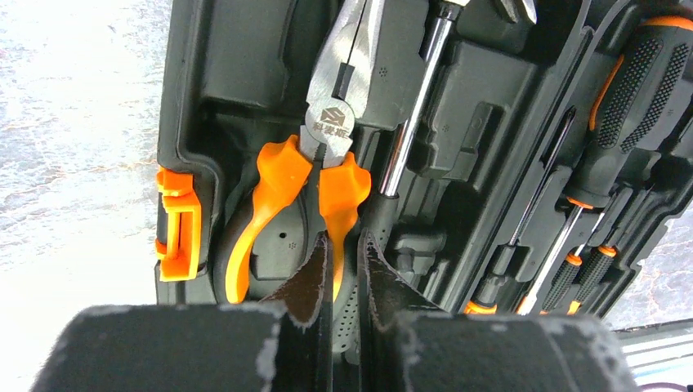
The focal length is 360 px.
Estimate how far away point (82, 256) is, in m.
0.157
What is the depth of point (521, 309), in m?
0.232
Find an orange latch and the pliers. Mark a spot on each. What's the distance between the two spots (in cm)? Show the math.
Orange latch: pixel (176, 252), depth ≈ 12.3 cm
Pliers: pixel (340, 81), depth ≈ 11.1 cm
Gap across the image ≈ 8.0 cm
Depth gap = 12.3 - 11.1 = 1.2 cm
Distance = √(gap across the image² + depth gap²) = √(8.0² + 1.2²) = 8.1 cm
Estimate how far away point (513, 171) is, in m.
0.167
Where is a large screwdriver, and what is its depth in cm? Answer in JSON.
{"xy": [631, 104], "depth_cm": 17.2}
